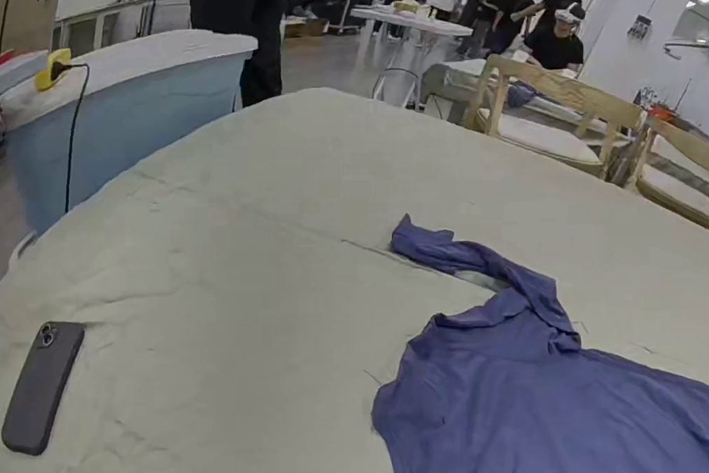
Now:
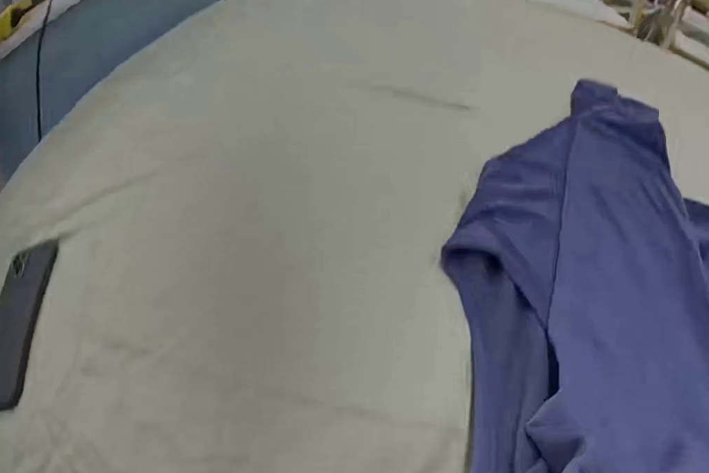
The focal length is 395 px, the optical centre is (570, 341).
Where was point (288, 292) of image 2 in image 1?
[276, 423]
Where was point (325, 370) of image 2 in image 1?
out of view
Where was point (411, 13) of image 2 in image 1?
[397, 157]
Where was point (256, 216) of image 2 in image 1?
[253, 353]
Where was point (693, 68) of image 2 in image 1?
[654, 207]
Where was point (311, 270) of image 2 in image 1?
[294, 407]
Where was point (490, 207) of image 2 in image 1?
[435, 368]
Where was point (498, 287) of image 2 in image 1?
[435, 436]
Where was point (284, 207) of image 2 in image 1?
[276, 349]
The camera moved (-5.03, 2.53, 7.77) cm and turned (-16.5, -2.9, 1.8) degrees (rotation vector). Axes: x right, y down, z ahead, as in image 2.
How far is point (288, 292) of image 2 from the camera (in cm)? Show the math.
Same point in image 1: (276, 423)
Lens distortion: too large to triangulate
Depth by eye ≈ 20.7 cm
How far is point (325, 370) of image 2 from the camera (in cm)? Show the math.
Same point in image 1: out of view, so can't triangulate
Depth by eye ≈ 19.6 cm
